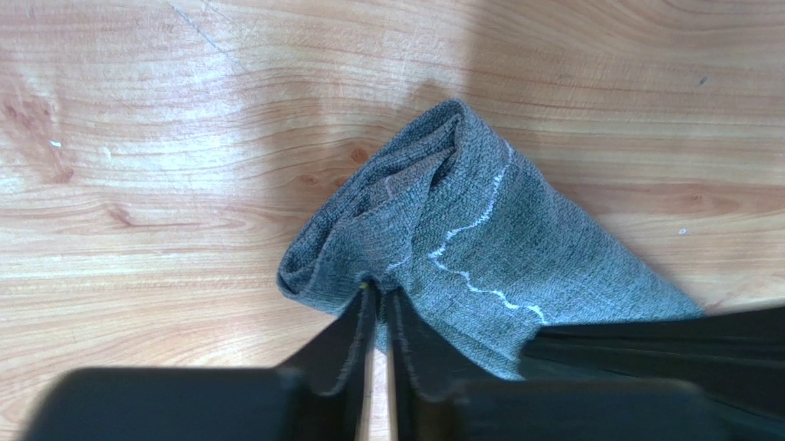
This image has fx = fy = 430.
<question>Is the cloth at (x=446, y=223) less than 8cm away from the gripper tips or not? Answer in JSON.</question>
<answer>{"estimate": true}</answer>
